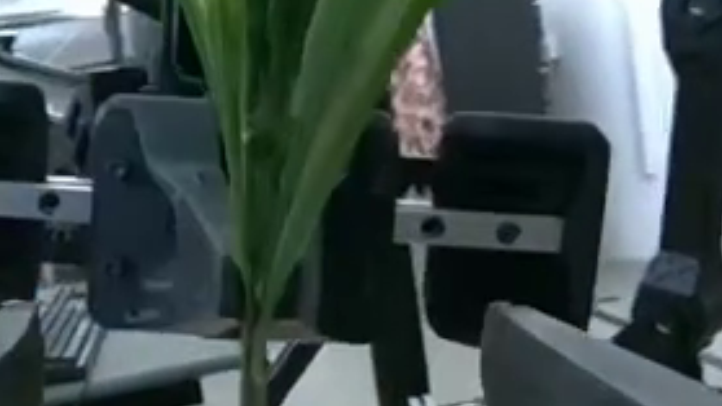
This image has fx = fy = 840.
the surface at x=456, y=337 or the surface at x=632, y=40 farther away: The surface at x=632, y=40.
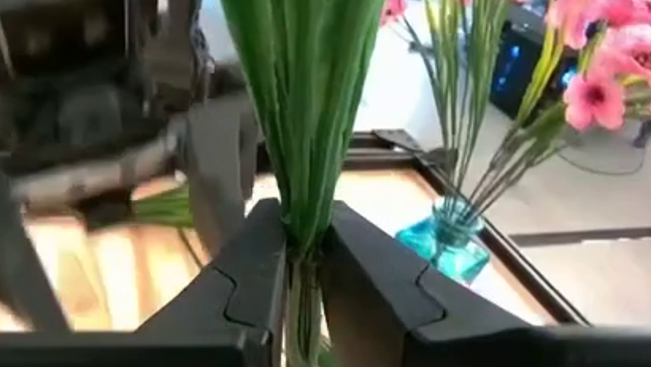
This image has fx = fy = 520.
the surface at x=488, y=183 or the surface at x=353, y=94 farther away: The surface at x=488, y=183.
